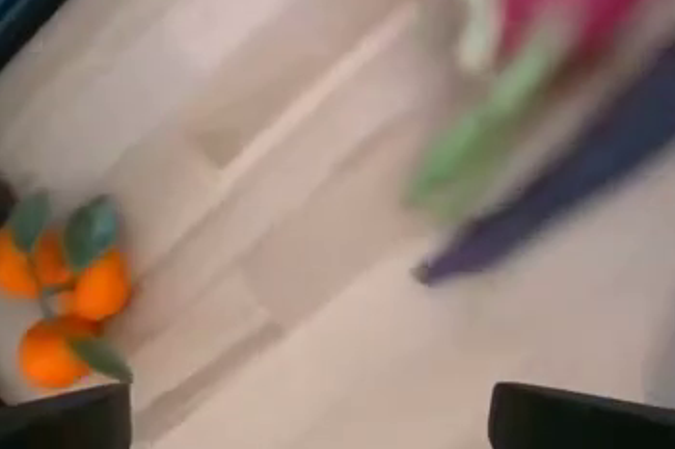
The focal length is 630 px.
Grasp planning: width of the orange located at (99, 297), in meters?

0.038 m

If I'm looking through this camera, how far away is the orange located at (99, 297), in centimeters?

33.3 cm

